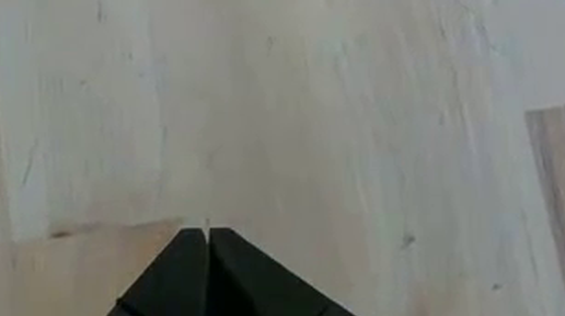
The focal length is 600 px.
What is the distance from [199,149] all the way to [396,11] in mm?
61

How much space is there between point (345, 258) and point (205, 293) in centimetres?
7.7

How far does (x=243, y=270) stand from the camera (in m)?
0.087

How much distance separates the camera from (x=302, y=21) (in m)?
0.158

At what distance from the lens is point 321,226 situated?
151 mm

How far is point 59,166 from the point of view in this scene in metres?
0.145

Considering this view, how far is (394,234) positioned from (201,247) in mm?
70

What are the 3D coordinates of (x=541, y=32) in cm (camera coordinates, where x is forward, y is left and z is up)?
(16.5, -6.3, 3.1)

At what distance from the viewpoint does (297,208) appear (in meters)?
0.151

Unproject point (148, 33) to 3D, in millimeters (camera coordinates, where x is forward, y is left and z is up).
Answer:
(152, 35, 32)

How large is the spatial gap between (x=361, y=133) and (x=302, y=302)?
83 millimetres

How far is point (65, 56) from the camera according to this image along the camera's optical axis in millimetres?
148

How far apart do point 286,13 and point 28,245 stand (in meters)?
0.088

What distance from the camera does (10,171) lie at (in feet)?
0.468

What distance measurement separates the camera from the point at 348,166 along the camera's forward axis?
154 millimetres

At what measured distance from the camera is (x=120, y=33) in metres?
0.151

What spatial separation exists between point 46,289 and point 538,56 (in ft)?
0.444

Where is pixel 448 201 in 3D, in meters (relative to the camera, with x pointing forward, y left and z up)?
(0.156, -0.039, -0.011)
